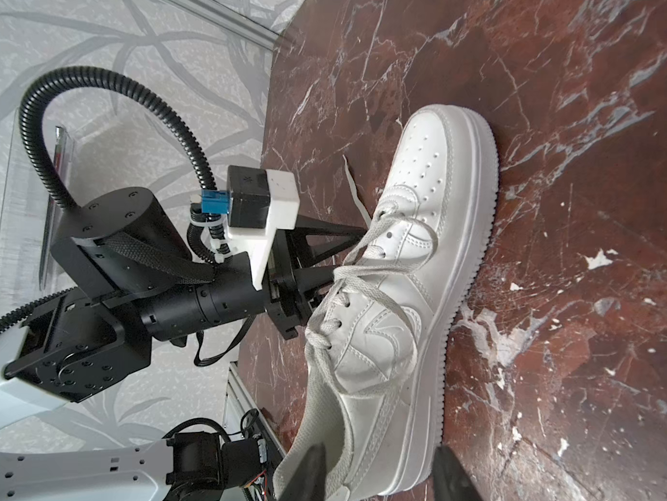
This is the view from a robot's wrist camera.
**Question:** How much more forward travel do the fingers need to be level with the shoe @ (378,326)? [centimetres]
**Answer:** 11.1 centimetres

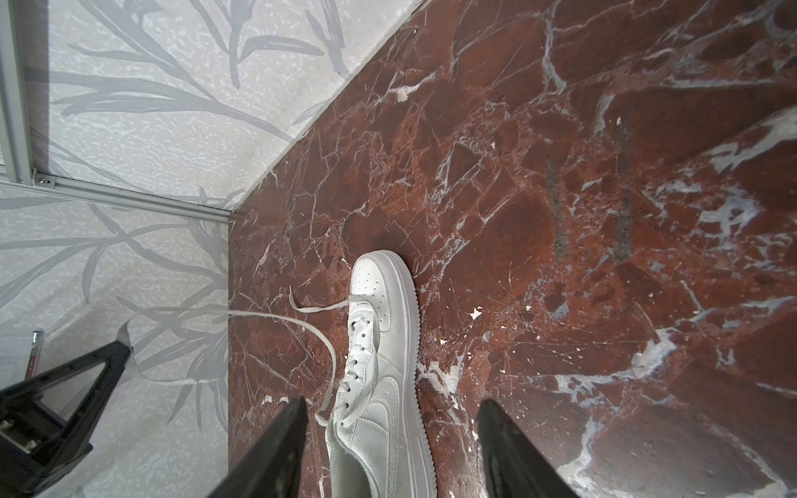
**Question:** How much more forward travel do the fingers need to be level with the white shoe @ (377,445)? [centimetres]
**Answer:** 9.6 centimetres

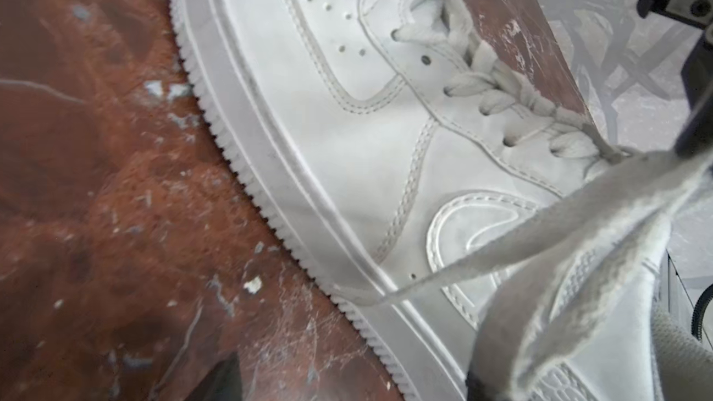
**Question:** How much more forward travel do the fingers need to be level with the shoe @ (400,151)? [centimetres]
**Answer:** 5.1 centimetres

